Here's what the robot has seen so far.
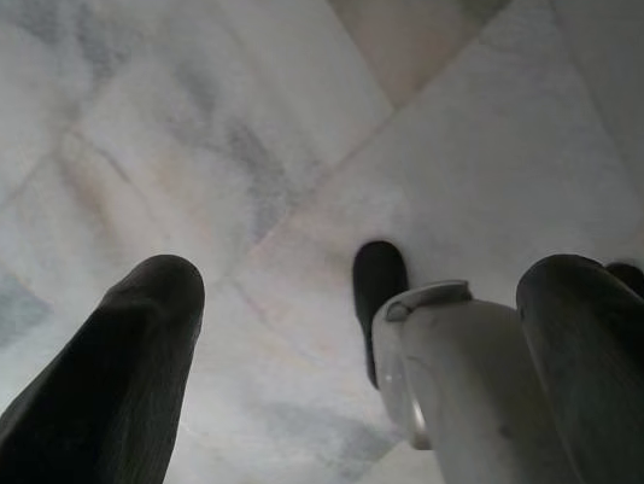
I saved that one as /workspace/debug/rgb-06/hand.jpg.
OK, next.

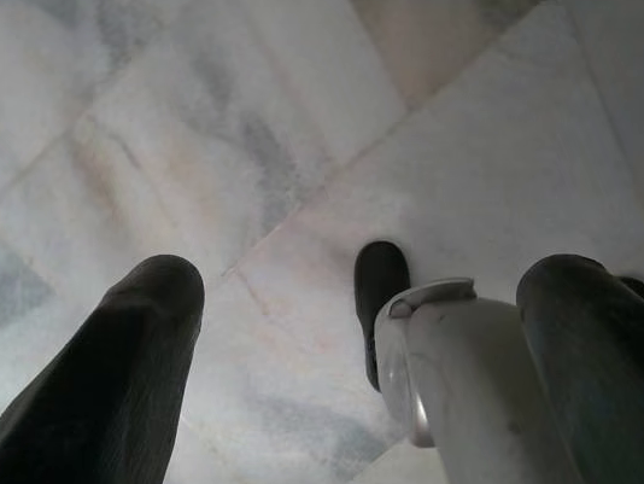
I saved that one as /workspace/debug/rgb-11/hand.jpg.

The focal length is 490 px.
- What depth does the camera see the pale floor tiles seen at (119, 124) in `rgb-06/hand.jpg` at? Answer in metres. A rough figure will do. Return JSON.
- {"estimate_m": 0.62}
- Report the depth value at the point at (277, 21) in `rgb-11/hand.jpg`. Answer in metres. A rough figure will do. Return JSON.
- {"estimate_m": 0.61}
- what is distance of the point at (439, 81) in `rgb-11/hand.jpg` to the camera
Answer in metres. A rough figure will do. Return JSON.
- {"estimate_m": 0.60}
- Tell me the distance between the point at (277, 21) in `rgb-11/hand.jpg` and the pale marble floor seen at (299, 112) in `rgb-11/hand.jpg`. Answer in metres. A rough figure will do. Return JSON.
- {"estimate_m": 0.12}
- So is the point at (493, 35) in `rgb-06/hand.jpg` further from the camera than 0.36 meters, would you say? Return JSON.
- {"estimate": true}
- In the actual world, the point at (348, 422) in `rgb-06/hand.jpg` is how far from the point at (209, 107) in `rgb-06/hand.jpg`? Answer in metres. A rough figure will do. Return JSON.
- {"estimate_m": 0.44}
